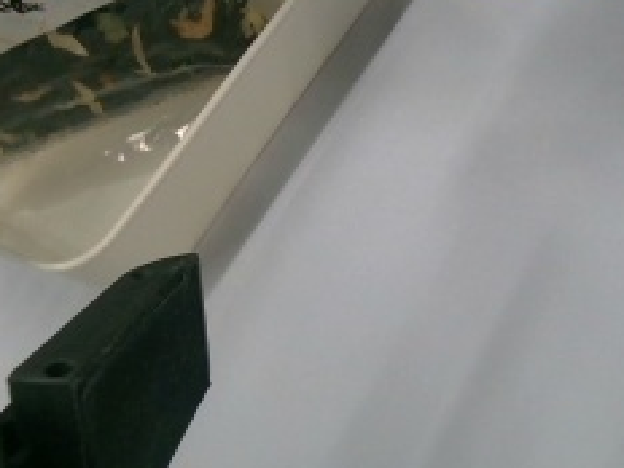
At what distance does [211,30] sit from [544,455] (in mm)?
193

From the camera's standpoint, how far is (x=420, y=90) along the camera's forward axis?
25.2cm

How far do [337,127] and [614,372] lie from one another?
14.9 centimetres

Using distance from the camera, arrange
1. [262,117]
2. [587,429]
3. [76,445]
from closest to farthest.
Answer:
[76,445]
[587,429]
[262,117]

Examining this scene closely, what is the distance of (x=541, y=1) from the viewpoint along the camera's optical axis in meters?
0.251

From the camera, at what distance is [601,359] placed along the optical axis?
0.589ft

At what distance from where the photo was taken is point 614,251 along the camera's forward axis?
19.3cm

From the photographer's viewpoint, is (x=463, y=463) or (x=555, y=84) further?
(x=555, y=84)

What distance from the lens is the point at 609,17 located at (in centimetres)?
23.5

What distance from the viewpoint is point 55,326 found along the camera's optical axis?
26.3cm

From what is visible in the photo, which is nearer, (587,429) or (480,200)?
(587,429)

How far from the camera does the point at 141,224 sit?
0.213 metres

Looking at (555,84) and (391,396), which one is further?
(555,84)

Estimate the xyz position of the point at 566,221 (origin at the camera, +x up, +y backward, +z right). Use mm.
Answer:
(5, -204, 92)

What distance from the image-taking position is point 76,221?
281mm

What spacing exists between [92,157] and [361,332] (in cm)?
15.3

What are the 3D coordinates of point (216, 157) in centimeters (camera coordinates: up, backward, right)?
(2.9, -23.1, -3.6)

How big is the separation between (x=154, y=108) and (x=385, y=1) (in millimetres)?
121

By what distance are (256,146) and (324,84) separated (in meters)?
0.048

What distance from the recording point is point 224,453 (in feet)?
0.694

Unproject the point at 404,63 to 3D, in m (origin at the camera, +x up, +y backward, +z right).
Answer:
(0.077, -0.262, 0.042)

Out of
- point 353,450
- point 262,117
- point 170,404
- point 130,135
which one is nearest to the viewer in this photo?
point 170,404

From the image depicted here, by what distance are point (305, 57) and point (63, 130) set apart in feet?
0.347
